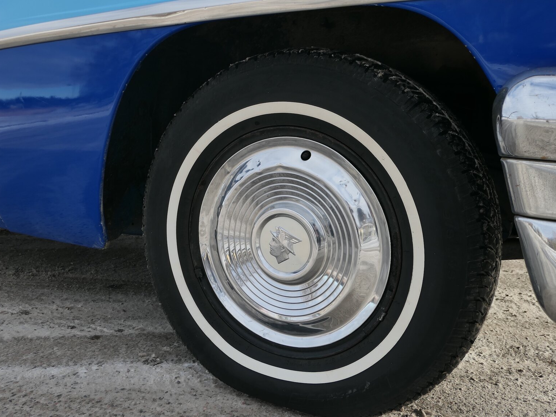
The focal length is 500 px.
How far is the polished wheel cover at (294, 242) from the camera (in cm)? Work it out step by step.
Endpoints: (298, 137), (298, 348)
Actual span ≈ 37.4 cm
Span in the image = 348 - 137 = 211 px
Depth = focal length × actual span / span in the image = 500 × 37.4 / 211 = 88.6 cm
